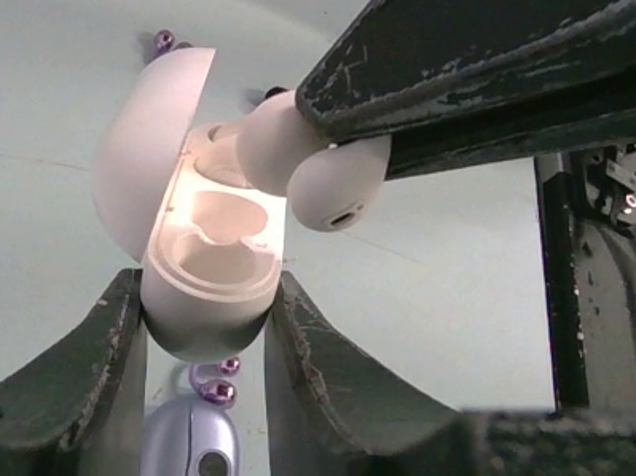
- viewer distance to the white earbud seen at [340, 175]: 99 mm.
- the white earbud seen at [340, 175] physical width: 14 mm.
